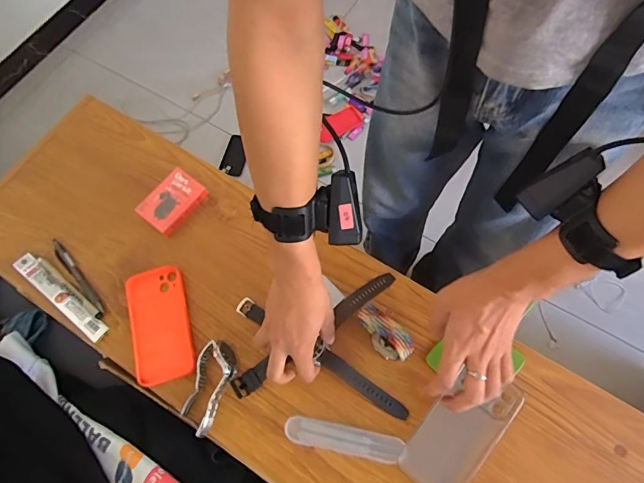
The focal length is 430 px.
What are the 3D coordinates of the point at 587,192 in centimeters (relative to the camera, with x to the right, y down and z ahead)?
(23.0, -4.2, 37.5)

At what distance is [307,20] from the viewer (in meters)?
0.310

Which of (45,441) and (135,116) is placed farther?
(135,116)

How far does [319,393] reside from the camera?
1.752ft

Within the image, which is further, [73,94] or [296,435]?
[73,94]

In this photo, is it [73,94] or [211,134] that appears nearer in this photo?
[211,134]

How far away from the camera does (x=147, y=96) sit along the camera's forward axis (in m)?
1.595

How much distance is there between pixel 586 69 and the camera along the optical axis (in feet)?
1.266

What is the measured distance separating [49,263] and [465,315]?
1.892 ft

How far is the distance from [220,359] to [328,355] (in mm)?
132

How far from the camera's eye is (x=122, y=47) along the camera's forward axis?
5.645 feet

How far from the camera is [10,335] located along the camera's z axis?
72.3 cm

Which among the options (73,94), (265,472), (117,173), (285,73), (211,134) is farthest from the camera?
(73,94)

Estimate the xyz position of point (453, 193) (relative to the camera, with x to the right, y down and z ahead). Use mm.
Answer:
(242, -88, 795)

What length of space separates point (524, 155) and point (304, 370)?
14.82 inches

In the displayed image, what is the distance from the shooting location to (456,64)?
439mm

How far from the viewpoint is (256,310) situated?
580mm

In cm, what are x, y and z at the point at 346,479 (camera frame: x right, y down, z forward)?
(2.8, 27.5, 50.0)

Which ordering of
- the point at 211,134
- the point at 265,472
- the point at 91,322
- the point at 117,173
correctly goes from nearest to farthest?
the point at 265,472 < the point at 91,322 < the point at 117,173 < the point at 211,134

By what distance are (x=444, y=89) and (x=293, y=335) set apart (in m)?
0.311

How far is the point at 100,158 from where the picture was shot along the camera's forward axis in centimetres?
70.3

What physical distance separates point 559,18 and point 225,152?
1206mm

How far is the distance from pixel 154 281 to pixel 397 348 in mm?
344
